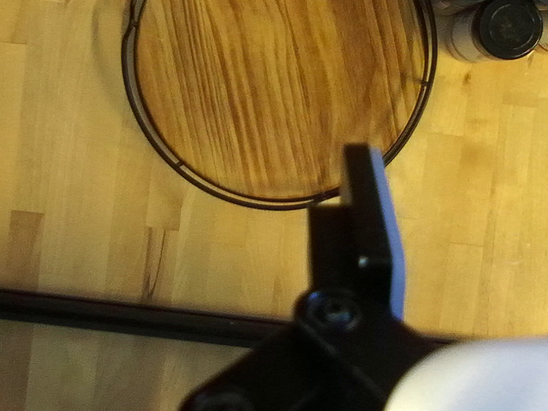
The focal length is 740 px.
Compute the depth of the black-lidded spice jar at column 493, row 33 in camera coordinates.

500 mm.

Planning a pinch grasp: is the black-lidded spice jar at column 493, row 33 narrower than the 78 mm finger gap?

Yep.

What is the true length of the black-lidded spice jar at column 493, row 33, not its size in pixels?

70 mm.

